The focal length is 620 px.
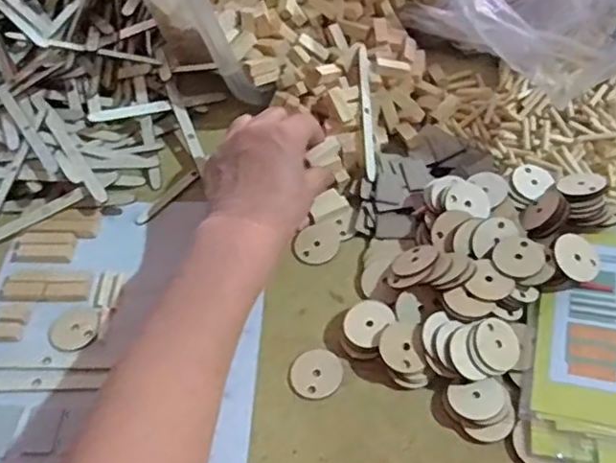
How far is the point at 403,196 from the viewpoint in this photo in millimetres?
481

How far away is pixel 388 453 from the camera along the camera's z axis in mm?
380

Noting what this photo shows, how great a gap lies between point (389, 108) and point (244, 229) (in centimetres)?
20.6

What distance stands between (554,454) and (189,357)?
219 millimetres

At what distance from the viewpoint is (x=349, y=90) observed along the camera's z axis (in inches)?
20.16

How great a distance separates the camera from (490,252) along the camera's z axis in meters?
0.426

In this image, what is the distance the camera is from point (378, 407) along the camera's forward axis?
398mm

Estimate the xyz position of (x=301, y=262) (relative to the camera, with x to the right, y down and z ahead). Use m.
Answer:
(-0.005, 0.023, 0.466)

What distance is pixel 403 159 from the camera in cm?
50.4

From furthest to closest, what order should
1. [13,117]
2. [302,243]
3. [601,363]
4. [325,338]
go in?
1. [13,117]
2. [302,243]
3. [325,338]
4. [601,363]

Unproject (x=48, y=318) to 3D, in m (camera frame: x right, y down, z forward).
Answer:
(-0.185, 0.062, 0.460)

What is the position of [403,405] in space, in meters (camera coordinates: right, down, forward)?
(0.062, 0.112, 0.397)

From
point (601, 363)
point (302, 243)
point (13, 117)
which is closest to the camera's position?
point (601, 363)

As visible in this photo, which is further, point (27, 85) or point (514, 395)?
point (27, 85)

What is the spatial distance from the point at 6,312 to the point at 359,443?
0.894ft

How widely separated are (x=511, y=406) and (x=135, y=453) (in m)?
0.224

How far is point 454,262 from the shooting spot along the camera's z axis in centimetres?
42.2

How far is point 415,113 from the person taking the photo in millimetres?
525

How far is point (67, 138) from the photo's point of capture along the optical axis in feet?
1.742

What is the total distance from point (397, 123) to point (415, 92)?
5.2cm

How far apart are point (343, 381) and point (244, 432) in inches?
2.76

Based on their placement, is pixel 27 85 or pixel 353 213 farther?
pixel 27 85

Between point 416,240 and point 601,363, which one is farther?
point 416,240
